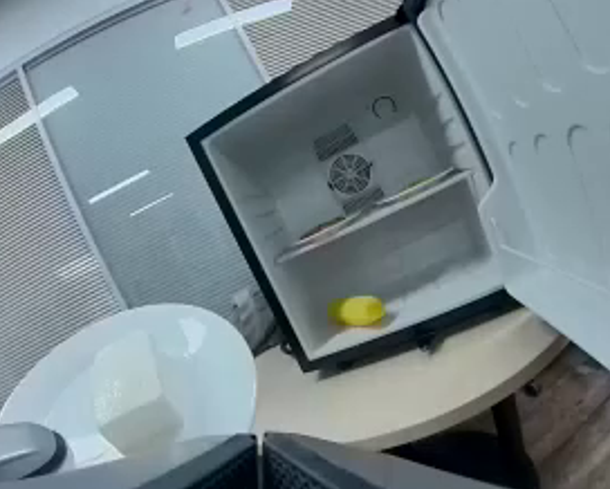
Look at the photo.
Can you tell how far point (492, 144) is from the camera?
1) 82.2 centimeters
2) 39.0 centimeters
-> 2) 39.0 centimeters
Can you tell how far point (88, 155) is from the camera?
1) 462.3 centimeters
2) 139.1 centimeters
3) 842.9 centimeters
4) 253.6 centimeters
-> 2) 139.1 centimeters
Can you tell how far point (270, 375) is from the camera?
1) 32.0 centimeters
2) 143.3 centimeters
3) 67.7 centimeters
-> 3) 67.7 centimeters
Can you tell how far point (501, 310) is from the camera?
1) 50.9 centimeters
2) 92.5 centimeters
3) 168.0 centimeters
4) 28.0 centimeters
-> 1) 50.9 centimeters
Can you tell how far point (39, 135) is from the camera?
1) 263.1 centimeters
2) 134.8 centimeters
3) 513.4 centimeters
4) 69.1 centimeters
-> 2) 134.8 centimeters
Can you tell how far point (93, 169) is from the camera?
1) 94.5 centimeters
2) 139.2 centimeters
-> 2) 139.2 centimeters
